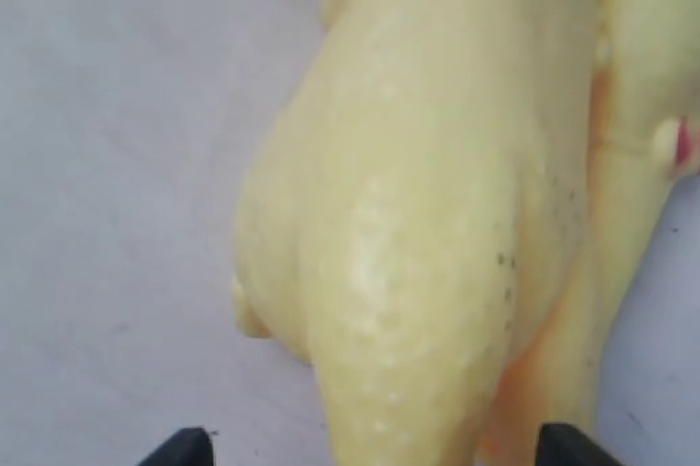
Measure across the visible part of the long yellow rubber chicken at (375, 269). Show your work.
Physical size ≈ 9.0 cm
Edge pixels: (236, 225), (604, 342)
Apparent size = √((604 − 236)² + (342 − 225)²) = 386 px
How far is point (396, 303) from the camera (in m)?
0.102
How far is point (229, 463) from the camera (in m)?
0.188
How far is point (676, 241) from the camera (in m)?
0.218
